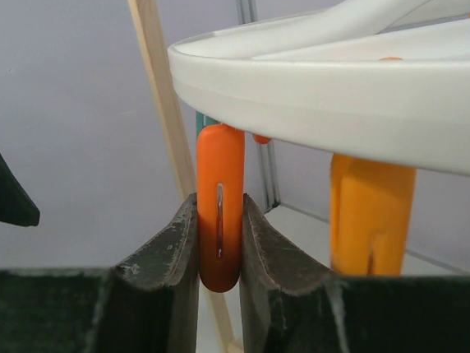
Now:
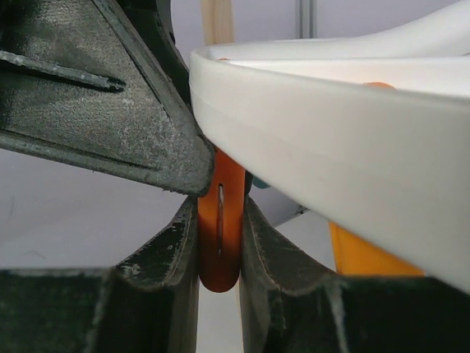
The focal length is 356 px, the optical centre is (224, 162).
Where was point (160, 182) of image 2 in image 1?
moved
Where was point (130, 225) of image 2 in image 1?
[105, 236]
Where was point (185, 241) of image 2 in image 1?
on the gripper
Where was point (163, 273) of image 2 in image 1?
on the gripper
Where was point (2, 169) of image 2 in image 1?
out of view
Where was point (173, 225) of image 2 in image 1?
on the gripper
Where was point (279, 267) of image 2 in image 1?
on the gripper
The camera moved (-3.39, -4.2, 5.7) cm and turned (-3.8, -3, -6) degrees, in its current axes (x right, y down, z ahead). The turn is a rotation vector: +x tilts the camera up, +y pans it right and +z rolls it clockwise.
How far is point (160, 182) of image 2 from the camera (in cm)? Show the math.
Same point in image 1: it moved, so can't triangulate
Depth by eye ≈ 9.7 cm
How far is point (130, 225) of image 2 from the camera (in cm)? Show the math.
Same point in image 1: (105, 236)
Lens distortion: small
With the camera's turn undone = (105, 236) rotated by (3.8, 3, 6) degrees = (121, 199)
Shift in y = 199 - 225 = -26 px
Pixels from centre = 199 - 162 = 37 px
Depth = (focal length × move down - pixels from centre × move ahead) / shift = (356 × (-4.2) - 37 × 5.7) / (-26) = (-1495.2 - 210.9) / (-26) = -1706.1 / (-26) = 65.6 cm
